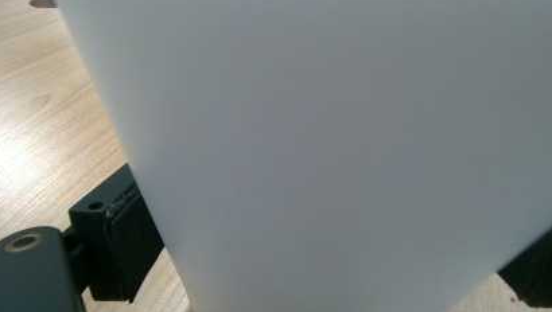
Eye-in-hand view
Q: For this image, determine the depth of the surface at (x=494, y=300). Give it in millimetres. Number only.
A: 122
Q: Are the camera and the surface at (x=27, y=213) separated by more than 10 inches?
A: no
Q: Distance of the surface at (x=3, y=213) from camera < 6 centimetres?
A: no
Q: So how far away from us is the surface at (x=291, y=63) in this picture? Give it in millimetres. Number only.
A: 49
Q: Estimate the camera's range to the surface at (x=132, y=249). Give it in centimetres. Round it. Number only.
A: 7
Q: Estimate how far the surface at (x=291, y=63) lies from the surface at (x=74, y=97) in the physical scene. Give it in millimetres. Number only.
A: 213
